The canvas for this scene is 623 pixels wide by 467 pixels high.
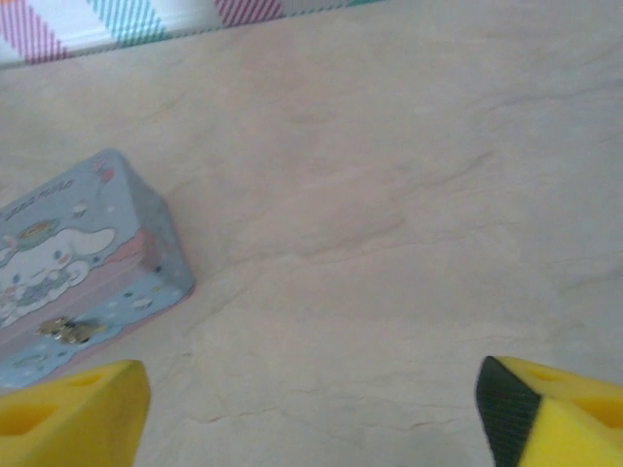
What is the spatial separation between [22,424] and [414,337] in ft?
0.767

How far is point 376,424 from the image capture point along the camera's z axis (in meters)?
0.245

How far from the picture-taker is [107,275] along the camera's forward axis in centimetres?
26.1

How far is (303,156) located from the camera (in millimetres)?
369

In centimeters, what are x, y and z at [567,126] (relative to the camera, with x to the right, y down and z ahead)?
(21.6, -9.0, 31.5)

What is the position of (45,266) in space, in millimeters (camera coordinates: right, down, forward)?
(-192, 23, 278)

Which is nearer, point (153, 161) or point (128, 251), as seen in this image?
point (128, 251)

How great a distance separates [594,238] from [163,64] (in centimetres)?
51.4

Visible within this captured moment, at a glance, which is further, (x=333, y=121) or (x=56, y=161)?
(x=56, y=161)

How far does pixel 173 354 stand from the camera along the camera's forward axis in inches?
11.89

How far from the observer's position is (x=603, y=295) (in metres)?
0.249

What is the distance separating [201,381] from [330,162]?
216 millimetres

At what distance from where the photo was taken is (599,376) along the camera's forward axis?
0.749 ft

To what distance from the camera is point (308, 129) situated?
15.12 inches

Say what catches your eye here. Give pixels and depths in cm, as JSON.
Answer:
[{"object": "small gold catch", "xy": [62, 331], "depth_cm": 27.5}]

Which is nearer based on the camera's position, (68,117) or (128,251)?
(128,251)

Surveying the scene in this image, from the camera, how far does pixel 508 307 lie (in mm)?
259

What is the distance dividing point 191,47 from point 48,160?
0.232 meters
